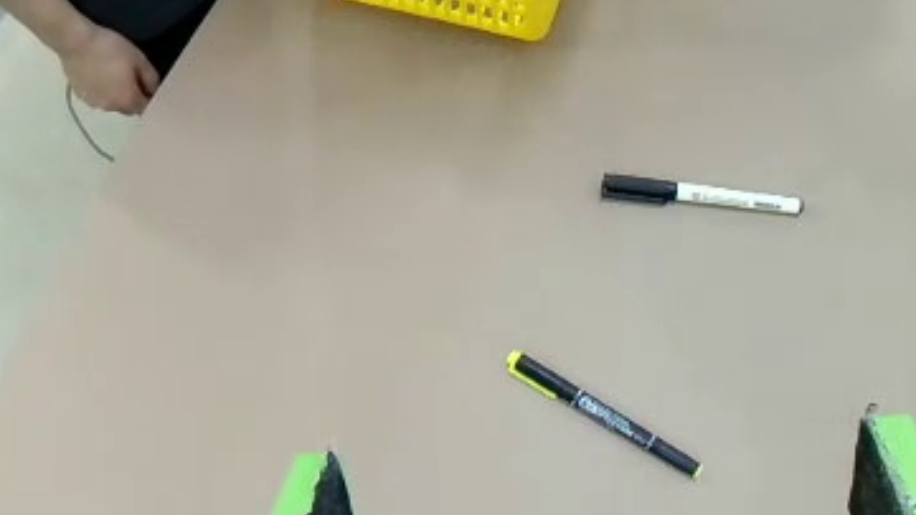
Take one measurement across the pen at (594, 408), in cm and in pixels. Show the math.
Actual size ≈ 13.3 cm
Edges: (508, 358), (698, 469)
Size in pixels = √((698 − 508)² + (469 − 358)²) = 220 px
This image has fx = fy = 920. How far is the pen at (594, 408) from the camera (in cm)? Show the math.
Depth = focal length × actual size ÷ size in pixels = 920 × 13.3 ÷ 220 = 55.6 cm
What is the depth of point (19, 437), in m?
0.514
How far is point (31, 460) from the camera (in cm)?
50.8
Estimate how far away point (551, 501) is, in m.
0.515
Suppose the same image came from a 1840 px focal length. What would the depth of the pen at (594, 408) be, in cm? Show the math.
Depth = focal length × actual size ÷ size in pixels = 1840 × 13.3 ÷ 220 = 111.2 cm
